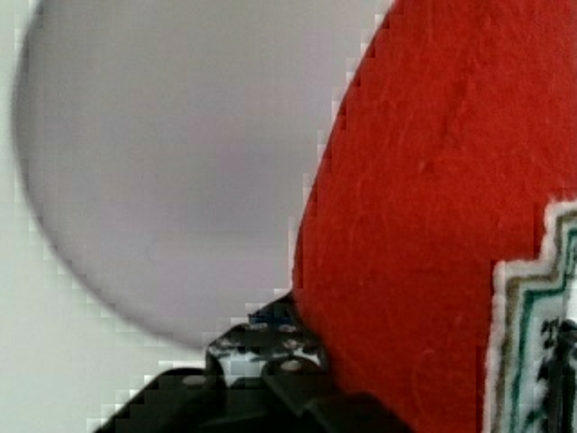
[request] how much behind pixel (267, 332) is pixel (244, 291)
A) 94mm
B) 167mm
[reply] B)
[request] how much behind pixel (150, 405) is the plate @ (170, 170)
A) 100mm
B) 196mm
C) 275mm
D) 140mm
[reply] B)
[request] Give me the range from the camera to pixel (213, 38).
A) 131mm
B) 631mm
C) 288mm
[reply] C)
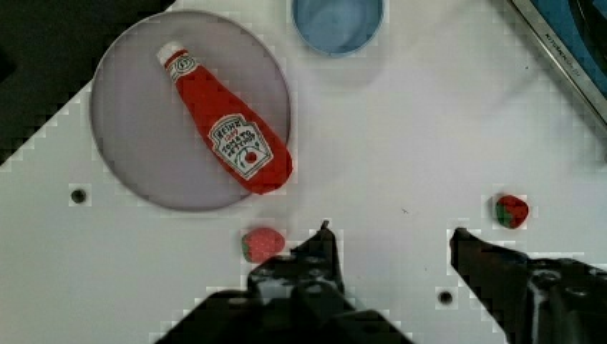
[request] how much behind the ketchup @ (229, 132) is the red-green fruit @ (511, 211)
A) 87mm
B) 47mm
C) 161mm
D) 26mm
[reply] A)
[request] Give me the range from the camera to pixel (98, 96).
A) 506mm
B) 728mm
[reply] A)
